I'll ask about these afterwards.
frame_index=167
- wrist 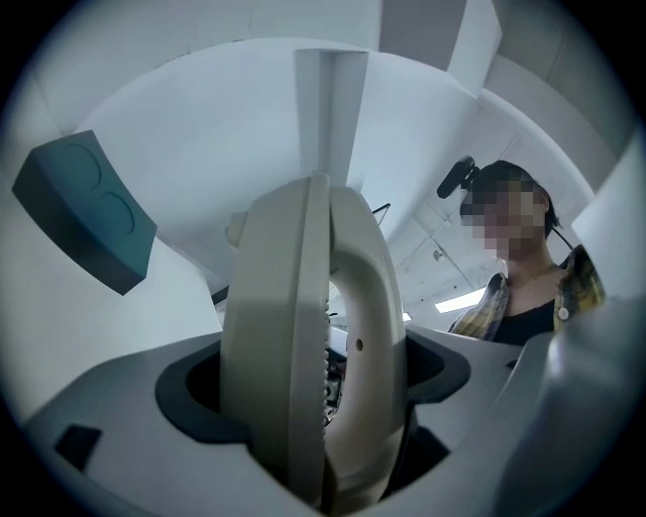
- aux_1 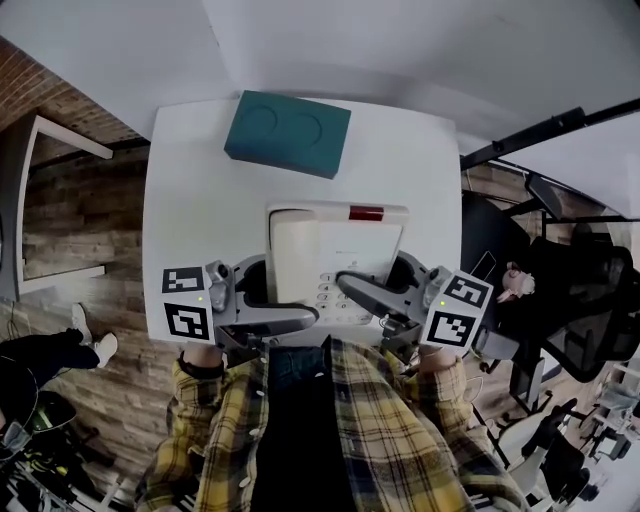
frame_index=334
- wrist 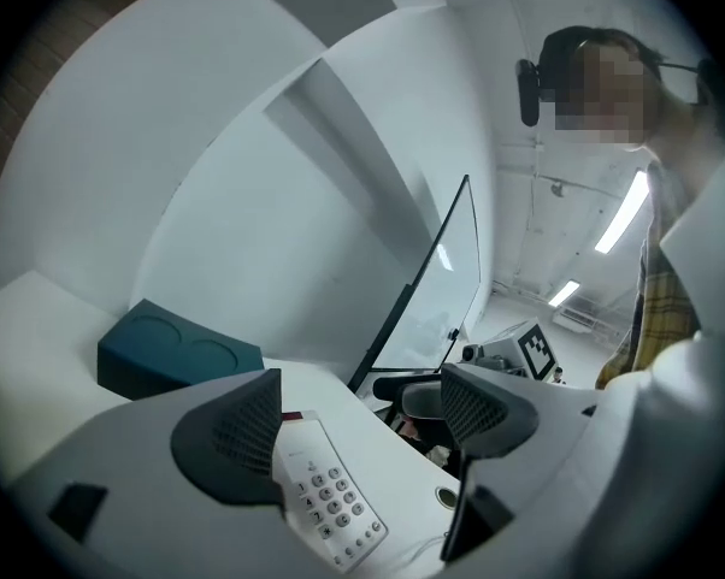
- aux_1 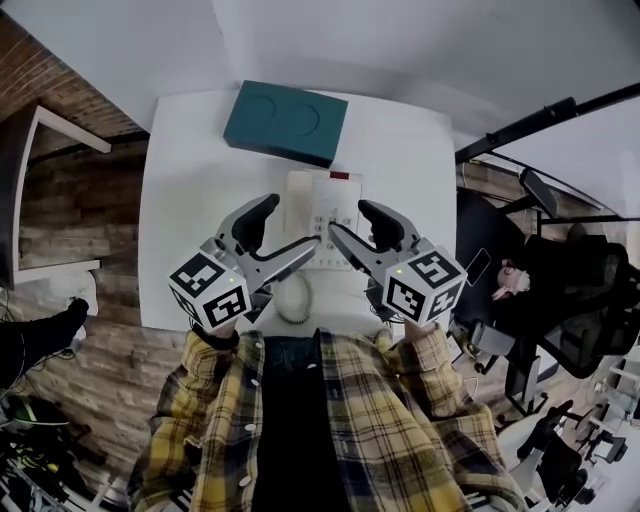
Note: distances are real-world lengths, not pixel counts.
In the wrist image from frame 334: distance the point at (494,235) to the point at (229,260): 301.1 cm
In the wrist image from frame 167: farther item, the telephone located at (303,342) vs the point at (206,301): the point at (206,301)
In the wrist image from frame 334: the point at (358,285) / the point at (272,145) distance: 64.7 cm
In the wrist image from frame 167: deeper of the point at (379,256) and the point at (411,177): the point at (411,177)
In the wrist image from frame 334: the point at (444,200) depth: 86.2 cm
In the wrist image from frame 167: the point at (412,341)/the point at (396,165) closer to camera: the point at (412,341)
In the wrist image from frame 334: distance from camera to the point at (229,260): 44.6 cm
